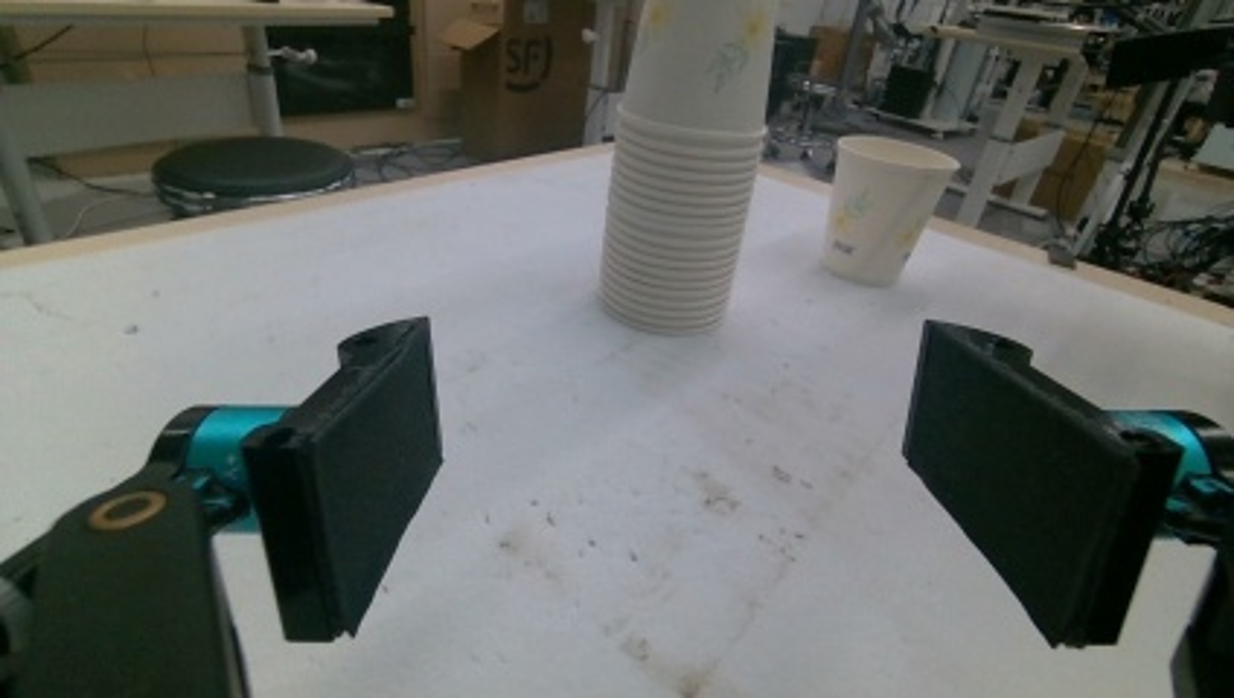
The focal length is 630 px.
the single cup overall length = 10.0 centimetres.
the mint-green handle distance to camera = Not in view.
